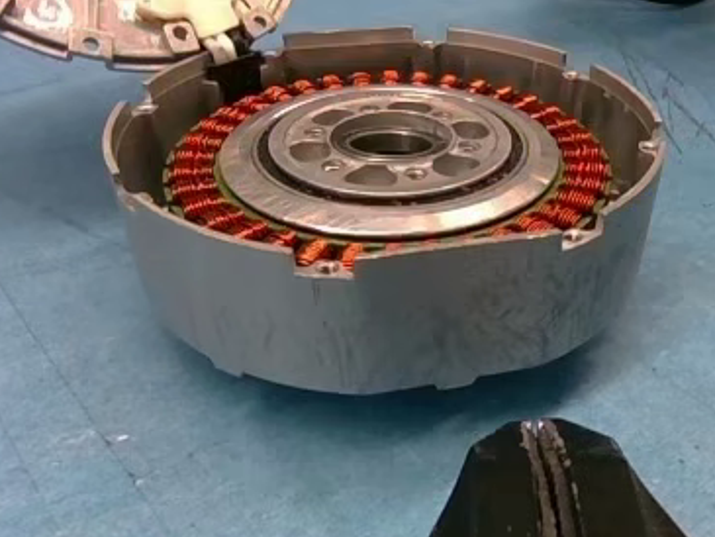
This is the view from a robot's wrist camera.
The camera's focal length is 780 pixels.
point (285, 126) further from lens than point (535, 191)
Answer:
Yes.
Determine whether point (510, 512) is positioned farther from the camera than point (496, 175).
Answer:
No.
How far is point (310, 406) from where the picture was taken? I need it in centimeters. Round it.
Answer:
About 13 cm.
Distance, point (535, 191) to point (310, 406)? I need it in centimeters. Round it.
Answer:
About 5 cm.
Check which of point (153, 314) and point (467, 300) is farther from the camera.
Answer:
Point (153, 314).
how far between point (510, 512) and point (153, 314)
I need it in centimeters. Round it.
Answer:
About 10 cm.
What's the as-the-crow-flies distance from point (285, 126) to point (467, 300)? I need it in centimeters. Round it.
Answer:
About 6 cm.
